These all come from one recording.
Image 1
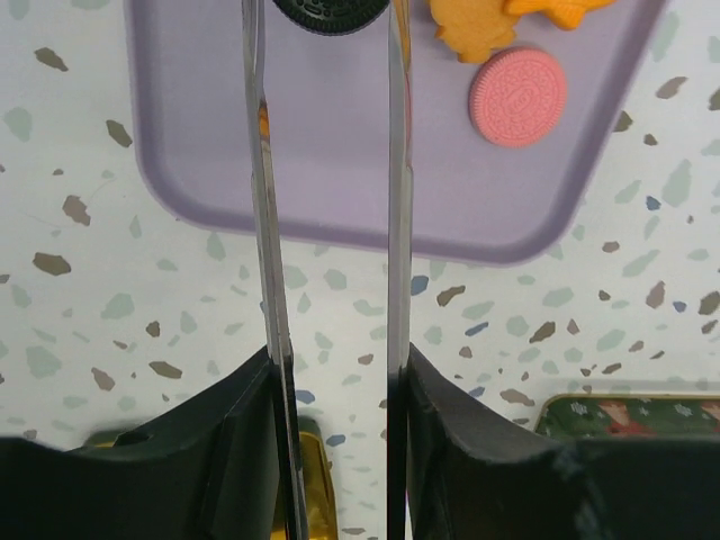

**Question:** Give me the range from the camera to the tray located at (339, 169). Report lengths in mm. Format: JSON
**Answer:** {"result_mm": 222}

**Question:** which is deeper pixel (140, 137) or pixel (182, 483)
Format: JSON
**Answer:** {"result": "pixel (140, 137)"}

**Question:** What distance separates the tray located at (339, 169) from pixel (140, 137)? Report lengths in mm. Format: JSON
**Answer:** {"result_mm": 93}

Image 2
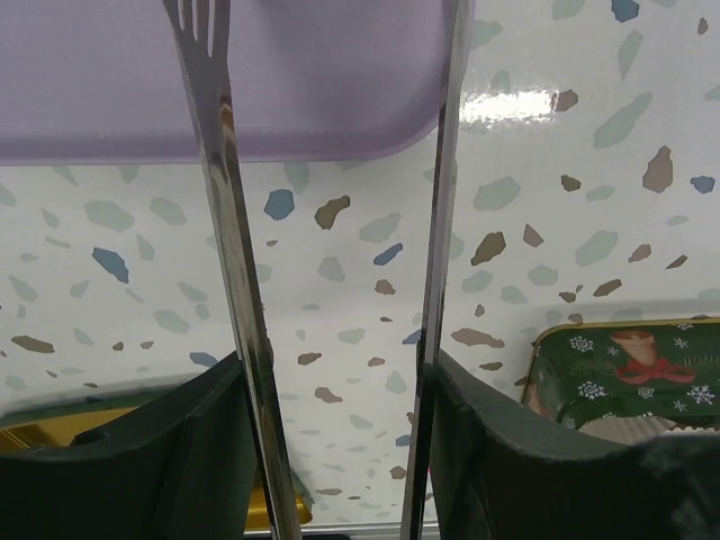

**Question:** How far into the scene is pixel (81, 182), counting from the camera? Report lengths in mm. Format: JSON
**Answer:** {"result_mm": 179}

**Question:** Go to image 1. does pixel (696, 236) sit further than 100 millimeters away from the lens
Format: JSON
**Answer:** {"result": true}

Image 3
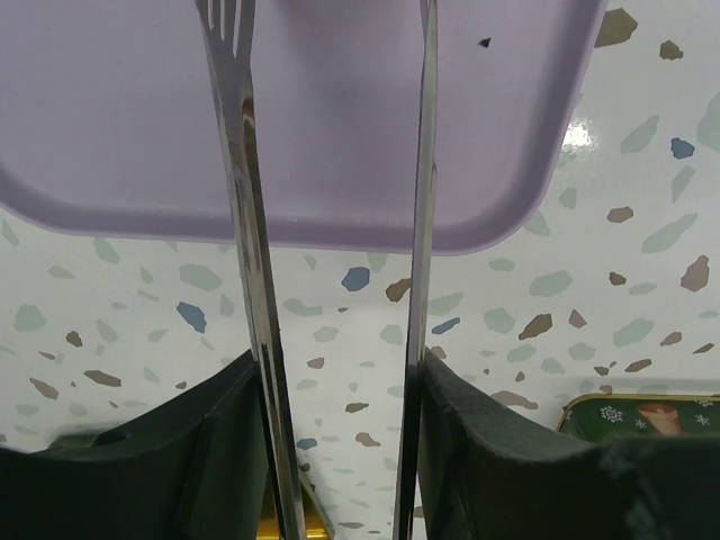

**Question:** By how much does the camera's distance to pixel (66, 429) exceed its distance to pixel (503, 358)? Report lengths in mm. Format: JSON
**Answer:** {"result_mm": 56}

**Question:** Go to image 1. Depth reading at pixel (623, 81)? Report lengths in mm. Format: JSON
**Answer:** {"result_mm": 204}

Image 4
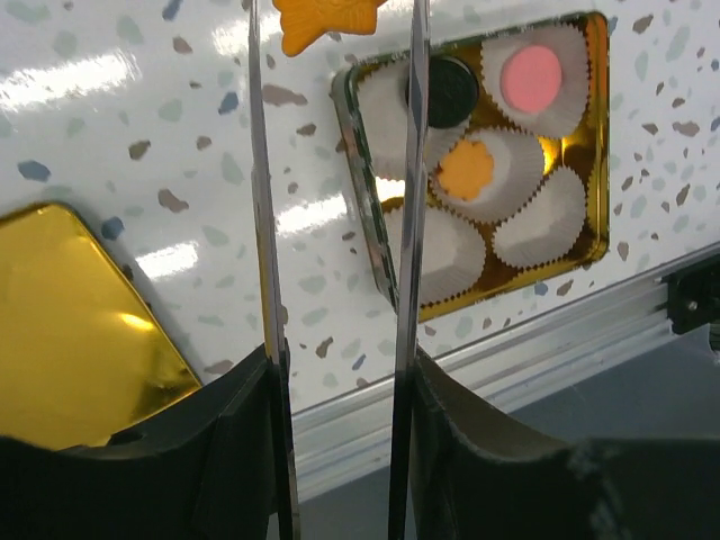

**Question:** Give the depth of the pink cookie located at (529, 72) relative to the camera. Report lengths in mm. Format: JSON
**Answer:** {"result_mm": 308}

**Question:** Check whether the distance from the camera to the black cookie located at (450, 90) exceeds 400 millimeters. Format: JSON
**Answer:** {"result": false}

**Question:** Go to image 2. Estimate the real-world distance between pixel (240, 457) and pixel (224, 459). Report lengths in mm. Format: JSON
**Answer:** {"result_mm": 13}

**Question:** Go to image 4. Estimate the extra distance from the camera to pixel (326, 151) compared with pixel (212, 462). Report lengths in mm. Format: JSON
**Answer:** {"result_mm": 234}

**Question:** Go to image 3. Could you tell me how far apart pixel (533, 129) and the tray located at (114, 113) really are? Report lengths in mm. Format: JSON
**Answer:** {"result_mm": 154}

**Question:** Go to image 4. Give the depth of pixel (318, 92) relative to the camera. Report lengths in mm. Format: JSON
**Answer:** {"result_mm": 286}

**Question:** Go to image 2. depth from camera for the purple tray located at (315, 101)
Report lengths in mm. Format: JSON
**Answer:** {"result_mm": 156}

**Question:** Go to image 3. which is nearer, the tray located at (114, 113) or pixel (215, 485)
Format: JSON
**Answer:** {"result": "pixel (215, 485)"}

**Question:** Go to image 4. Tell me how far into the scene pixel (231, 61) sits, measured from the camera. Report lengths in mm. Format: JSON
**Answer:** {"result_mm": 266}

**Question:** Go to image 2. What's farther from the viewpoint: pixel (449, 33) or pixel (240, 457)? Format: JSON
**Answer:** {"result": "pixel (449, 33)"}

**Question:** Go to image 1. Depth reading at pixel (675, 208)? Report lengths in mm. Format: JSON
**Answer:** {"result_mm": 248}

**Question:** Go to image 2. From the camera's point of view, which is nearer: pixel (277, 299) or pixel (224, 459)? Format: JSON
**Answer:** {"result": "pixel (224, 459)"}

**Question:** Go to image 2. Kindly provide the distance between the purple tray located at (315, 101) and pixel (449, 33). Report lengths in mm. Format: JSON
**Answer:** {"result_mm": 50}

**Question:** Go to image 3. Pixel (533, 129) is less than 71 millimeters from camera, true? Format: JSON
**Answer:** {"result": false}

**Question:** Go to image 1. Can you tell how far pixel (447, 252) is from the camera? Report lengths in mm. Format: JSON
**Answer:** {"result_mm": 245}

